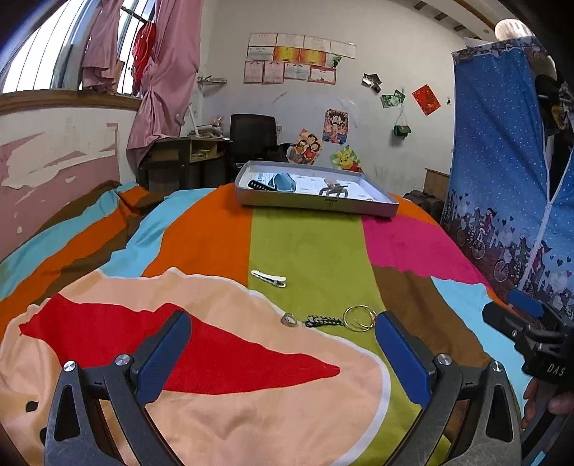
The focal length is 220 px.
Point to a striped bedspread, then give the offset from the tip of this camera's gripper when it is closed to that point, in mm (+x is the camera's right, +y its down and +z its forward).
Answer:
(309, 244), offset (47, -39, 260)

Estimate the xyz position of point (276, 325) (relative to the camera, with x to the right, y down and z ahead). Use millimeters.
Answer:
(-8, 96, 256)

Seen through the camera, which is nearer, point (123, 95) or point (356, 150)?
point (123, 95)

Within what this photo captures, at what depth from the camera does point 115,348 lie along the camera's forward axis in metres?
0.168

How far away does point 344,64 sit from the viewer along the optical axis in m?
1.678

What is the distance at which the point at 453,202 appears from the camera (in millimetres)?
1000

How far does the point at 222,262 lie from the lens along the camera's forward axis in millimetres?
338

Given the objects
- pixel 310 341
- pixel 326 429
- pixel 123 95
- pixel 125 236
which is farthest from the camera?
pixel 123 95

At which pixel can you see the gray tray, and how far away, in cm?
(316, 207), 41.7 cm

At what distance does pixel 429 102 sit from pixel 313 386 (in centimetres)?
289.3

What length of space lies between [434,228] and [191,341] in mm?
560

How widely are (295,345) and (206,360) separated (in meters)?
0.099

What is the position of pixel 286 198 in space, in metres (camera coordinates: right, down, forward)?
(0.007, -0.090, 0.404)

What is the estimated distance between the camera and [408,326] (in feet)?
0.860

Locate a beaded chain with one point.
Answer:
(323,320)

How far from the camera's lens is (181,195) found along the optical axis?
69.9 cm

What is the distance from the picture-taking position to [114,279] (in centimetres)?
27.0

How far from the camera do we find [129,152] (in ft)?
3.289

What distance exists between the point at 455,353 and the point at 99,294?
50.6 cm

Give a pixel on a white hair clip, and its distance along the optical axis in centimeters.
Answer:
(268, 278), 32.4 centimeters

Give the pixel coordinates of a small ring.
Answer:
(289, 320)

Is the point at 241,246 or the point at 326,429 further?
the point at 241,246
